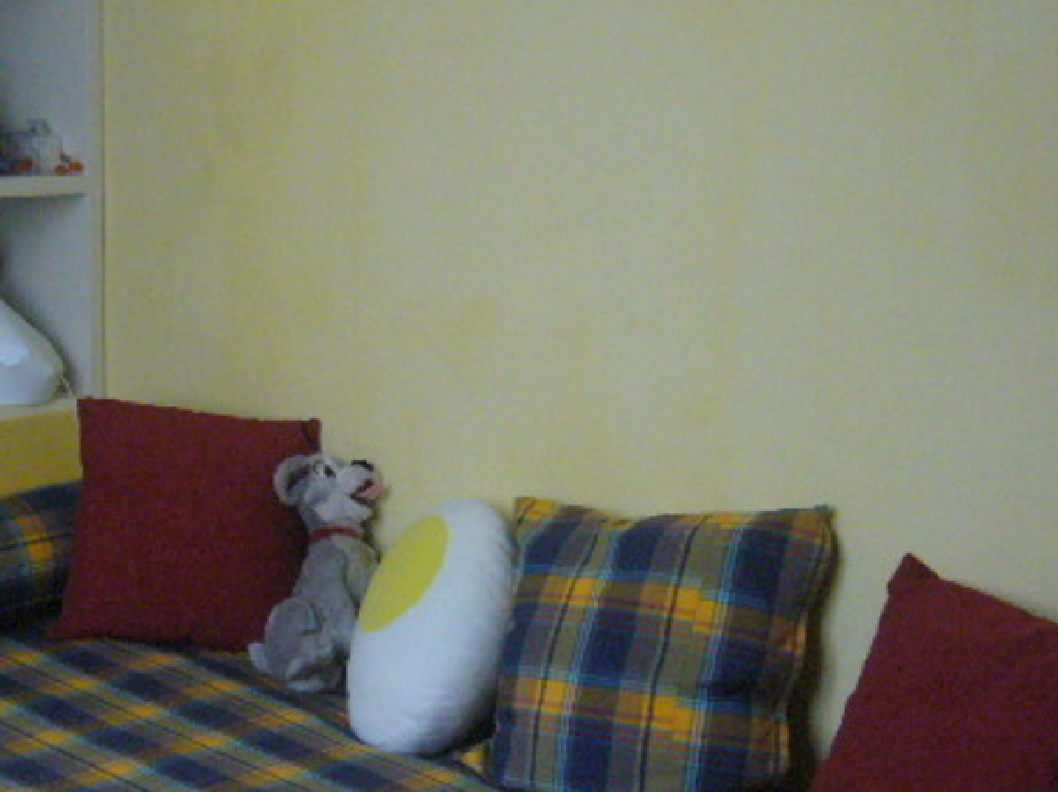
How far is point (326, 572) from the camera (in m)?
2.679
